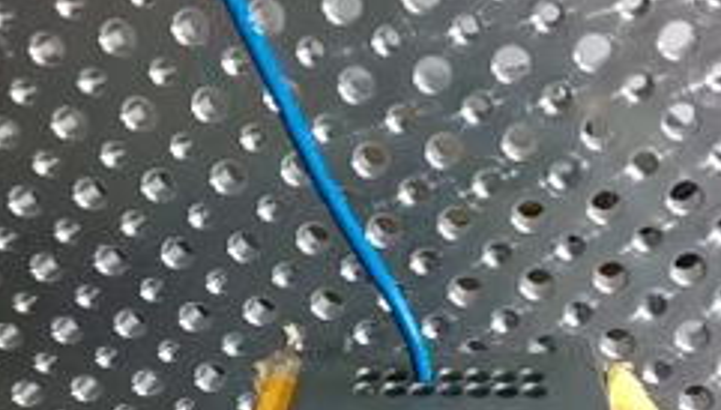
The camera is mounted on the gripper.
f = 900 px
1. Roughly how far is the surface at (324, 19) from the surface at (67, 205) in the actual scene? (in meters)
0.09 meters.
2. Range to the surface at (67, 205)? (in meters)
0.26 meters.
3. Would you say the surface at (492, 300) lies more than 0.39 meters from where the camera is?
Nope.
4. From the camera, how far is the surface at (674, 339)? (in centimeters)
24 centimeters.
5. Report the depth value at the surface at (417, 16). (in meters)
0.23 meters.
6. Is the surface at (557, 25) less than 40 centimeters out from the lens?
Yep.
